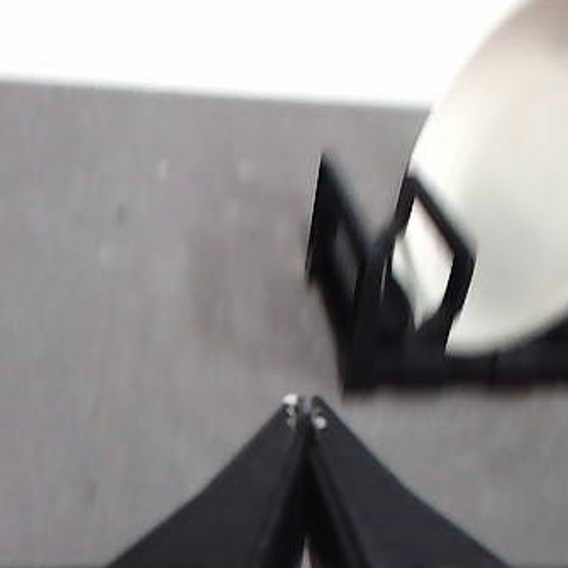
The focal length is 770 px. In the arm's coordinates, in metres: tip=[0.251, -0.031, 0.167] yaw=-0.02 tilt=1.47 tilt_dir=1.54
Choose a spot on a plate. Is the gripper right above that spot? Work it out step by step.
Plate: at (553, 150)
Where the gripper would land: below the picture
Offset right in the picture ≈ 0.138 m
Offset up in the picture ≈ 0.293 m
Picture right, in the arm's axes = (cos(yaw), sin(yaw)) = (cos(-0.02), sin(-0.02)) = (1.000, -0.020)
Picture up, in the arm's axes = (-sin(yaw), cos(yaw)) = (0.020, 1.000)
Move = offset right × picture right + offset up × picture up = 0.138 × (1.000, -0.020) + 0.293 × (0.020, 1.000) = (0.144, 0.290) m
New position = tip + move = (0.251, -0.031) + (0.144, 0.290) = (0.395, 0.259) m
Length of the move = √(0.144² + 0.290²) = 0.324 m
Lined up (within 0.02 m)? 0.324 ≥ 0.02, so no
